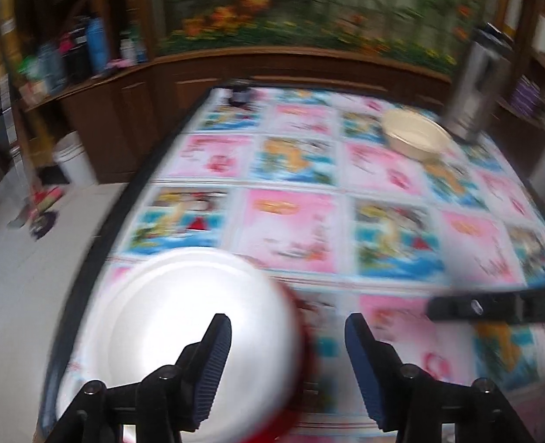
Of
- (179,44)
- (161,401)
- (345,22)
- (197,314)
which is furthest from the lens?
(179,44)

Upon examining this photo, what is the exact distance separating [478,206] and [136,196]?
0.569m

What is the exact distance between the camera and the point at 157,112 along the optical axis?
1.382m

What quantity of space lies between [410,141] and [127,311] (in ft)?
1.850

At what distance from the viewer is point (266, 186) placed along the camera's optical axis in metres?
0.385

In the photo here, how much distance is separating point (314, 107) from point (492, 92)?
0.423 m

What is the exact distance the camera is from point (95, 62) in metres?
1.101

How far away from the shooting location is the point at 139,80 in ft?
3.869

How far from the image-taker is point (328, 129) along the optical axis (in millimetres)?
501

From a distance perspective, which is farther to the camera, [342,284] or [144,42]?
[144,42]

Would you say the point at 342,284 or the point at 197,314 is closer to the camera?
the point at 197,314

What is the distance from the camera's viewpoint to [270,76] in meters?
1.209

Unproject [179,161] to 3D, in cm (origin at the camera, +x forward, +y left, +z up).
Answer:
(43.7, 16.0, 10.6)

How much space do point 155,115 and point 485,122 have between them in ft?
5.106

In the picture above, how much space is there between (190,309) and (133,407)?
129 millimetres

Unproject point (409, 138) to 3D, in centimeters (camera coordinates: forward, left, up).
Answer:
(49.5, -28.3, 18.1)

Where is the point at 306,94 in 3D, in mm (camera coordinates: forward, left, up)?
(624, -82, 325)

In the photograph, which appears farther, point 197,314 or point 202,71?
point 202,71

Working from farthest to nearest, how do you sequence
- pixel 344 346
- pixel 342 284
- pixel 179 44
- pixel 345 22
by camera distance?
pixel 179 44, pixel 345 22, pixel 342 284, pixel 344 346

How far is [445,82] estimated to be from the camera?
1.059 metres

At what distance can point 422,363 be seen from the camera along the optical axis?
8.33 inches

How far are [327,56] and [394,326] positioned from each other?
1253 millimetres

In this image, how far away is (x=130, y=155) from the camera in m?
1.441
